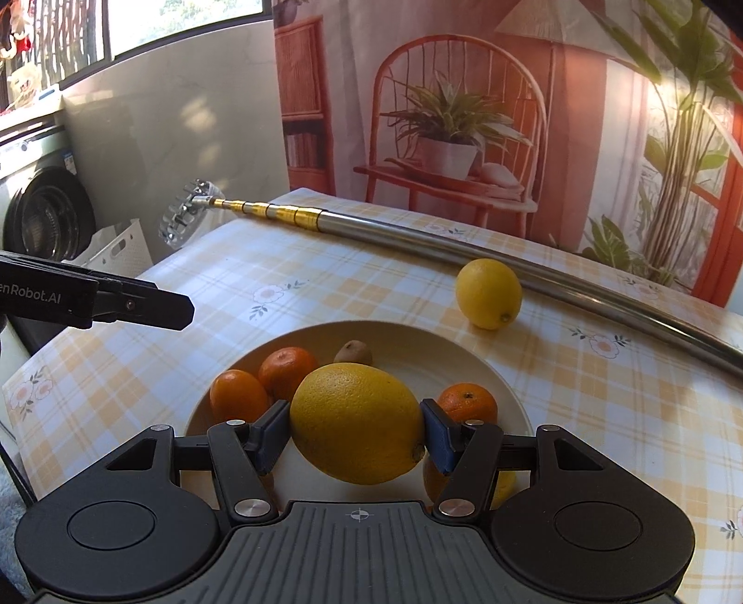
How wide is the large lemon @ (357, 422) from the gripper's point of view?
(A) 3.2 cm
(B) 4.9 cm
B

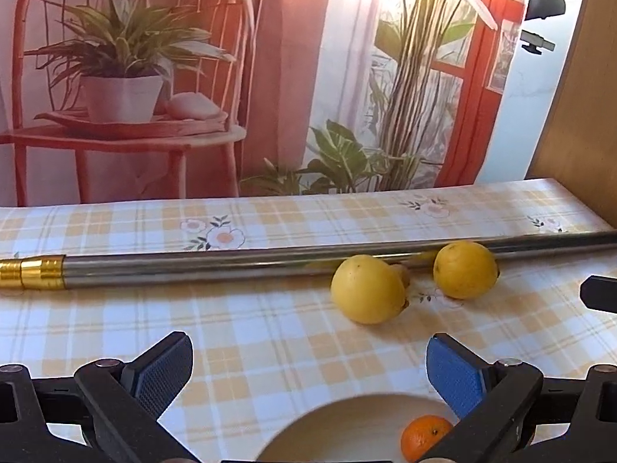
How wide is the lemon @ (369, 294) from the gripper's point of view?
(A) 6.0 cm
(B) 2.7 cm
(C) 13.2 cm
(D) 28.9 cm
A

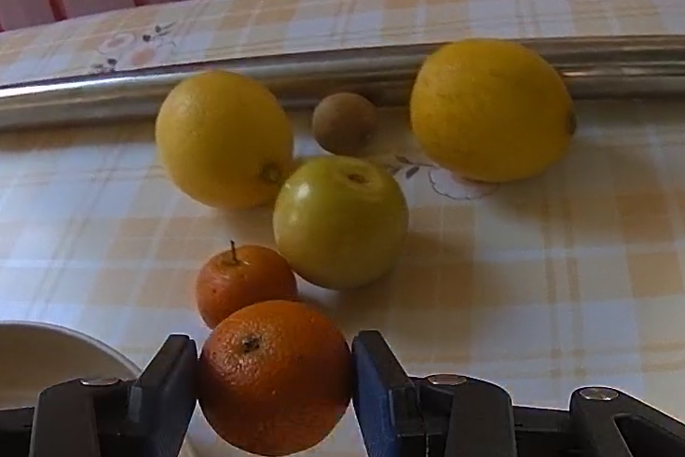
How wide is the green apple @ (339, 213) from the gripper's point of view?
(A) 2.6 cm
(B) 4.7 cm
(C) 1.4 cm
B

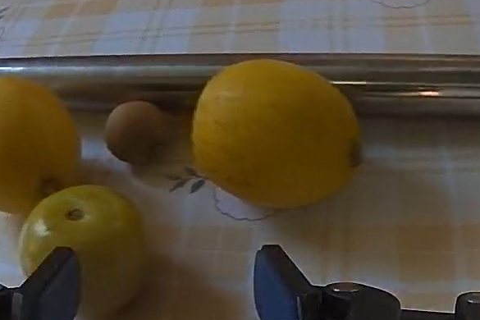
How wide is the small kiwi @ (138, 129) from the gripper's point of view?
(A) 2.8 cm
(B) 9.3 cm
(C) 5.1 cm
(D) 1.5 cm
A

